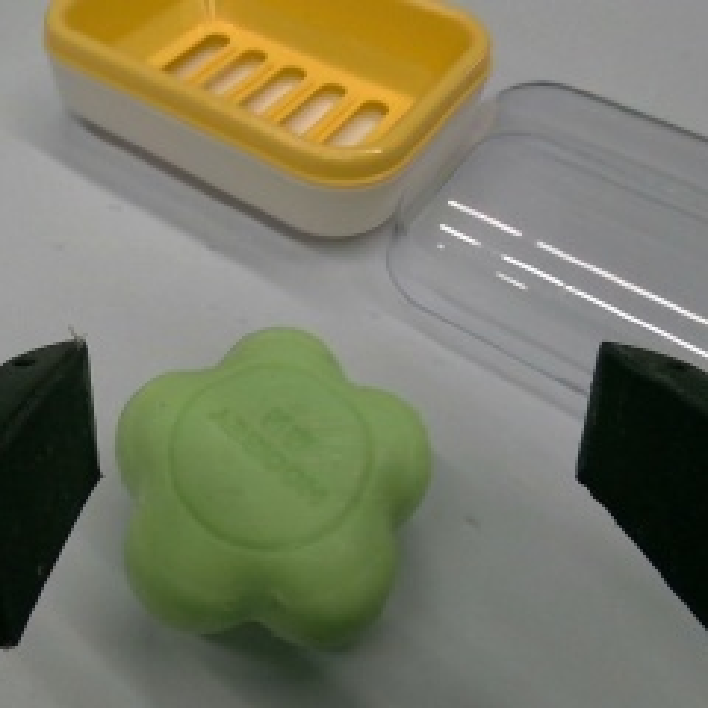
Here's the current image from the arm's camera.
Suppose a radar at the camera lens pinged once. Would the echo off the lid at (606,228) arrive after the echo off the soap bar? yes
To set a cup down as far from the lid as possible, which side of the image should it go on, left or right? left
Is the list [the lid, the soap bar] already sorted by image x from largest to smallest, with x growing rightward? yes
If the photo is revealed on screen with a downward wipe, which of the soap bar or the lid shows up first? the lid
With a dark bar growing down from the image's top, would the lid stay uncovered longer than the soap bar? no
